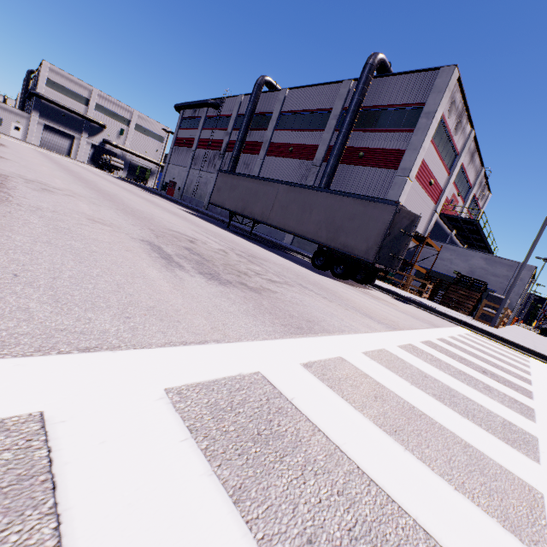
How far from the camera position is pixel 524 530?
64.7 inches

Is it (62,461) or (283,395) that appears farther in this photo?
(283,395)

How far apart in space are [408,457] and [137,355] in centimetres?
204

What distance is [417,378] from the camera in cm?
357

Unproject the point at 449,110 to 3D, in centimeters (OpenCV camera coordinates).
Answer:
(1288, -1188, 1995)

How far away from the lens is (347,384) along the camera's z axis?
267 cm

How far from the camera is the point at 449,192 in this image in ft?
85.3

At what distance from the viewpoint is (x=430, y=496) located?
1.64m

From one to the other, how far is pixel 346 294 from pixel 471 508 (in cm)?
729

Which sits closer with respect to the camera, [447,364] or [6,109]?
[447,364]

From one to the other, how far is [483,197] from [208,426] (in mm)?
43957

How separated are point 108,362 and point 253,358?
1160 millimetres

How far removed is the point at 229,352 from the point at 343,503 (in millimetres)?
1374

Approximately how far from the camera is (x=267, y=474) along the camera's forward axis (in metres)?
1.38

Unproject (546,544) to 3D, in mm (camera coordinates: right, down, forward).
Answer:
(1601, 1586, 1604)

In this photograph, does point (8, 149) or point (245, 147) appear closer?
point (8, 149)

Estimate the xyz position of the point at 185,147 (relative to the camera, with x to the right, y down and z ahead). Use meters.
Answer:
(-13.71, -19.73, 42.81)

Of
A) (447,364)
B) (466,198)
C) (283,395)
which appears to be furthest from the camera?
(466,198)

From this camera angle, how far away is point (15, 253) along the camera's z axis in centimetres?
283

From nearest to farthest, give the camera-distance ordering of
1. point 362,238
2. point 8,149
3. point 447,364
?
point 447,364
point 362,238
point 8,149

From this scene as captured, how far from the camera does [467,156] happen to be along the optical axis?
2575 cm

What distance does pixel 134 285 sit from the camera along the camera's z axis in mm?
3137

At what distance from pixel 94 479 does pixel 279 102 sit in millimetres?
33776
